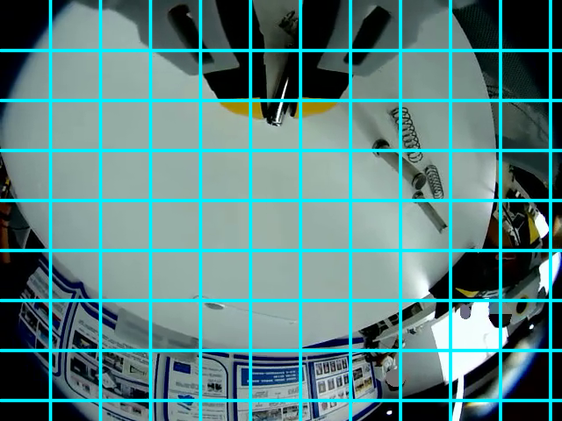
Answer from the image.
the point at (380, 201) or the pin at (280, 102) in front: pin at (280, 102)
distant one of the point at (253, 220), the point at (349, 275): point at (349, 275)
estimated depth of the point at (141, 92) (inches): 4
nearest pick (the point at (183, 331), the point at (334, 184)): point at (334, 184)
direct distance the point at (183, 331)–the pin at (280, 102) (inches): 34
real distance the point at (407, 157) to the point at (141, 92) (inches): 9
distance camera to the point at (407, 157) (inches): 6
